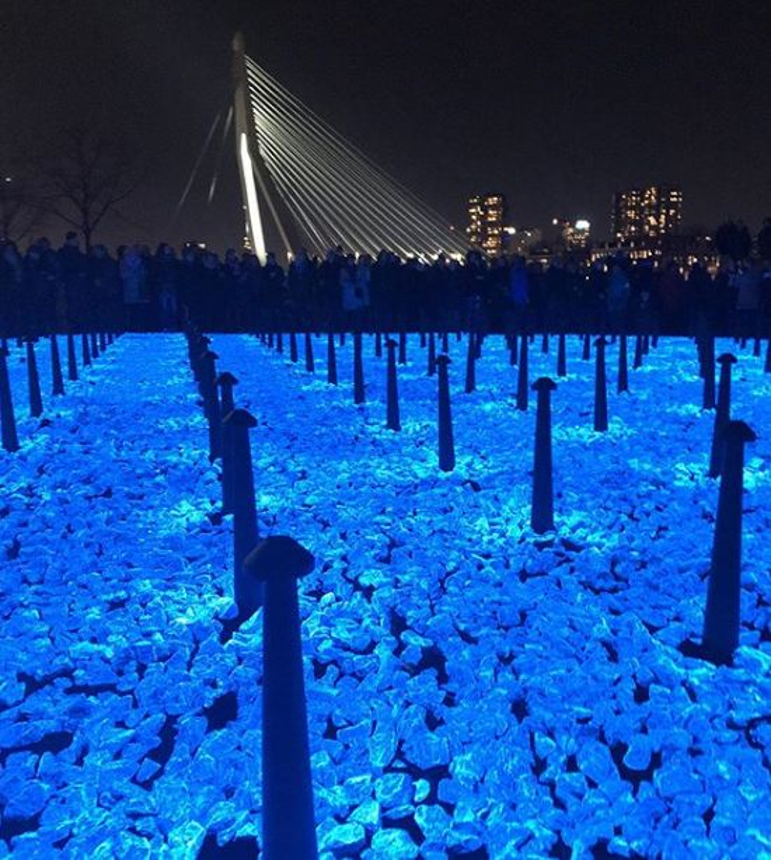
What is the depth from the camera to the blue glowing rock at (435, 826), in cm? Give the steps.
Opposite edges: (434, 805), (433, 845)
Actual size across the line of sight ≈ 13.8 cm
Size in the image = √((434 - 433)² + (845 - 805)²) = 40 px
Focal length ≈ 910 px
Depth = focal length × actual size / size in the image = 910 × 13.8 / 40 = 313.9 cm
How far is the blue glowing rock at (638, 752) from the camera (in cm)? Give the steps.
Opposite edges: (646, 735), (633, 770)
Actual size across the line of sight ≈ 14.8 cm
Size in the image = √((646 - 633)² + (770 - 735)²) = 37 px
Depth = focal length × actual size / size in the image = 910 × 14.8 / 37 = 364.0 cm
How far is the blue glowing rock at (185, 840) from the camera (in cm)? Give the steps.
Opposite edges: (188, 821), (188, 859)
Actual size across the line of sight ≈ 13.2 cm
Size in the image = 859 - 821 = 38 px
Depth = focal length × actual size / size in the image = 910 × 13.2 / 38 = 316.1 cm
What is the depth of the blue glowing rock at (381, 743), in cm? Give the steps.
Opposite edges: (386, 724), (380, 768)
Actual size across the line of sight ≈ 18.2 cm
Size in the image = √((386 - 380)² + (768 - 724)²) = 44 px
Depth = focal length × actual size / size in the image = 910 × 18.2 / 44 = 376.4 cm
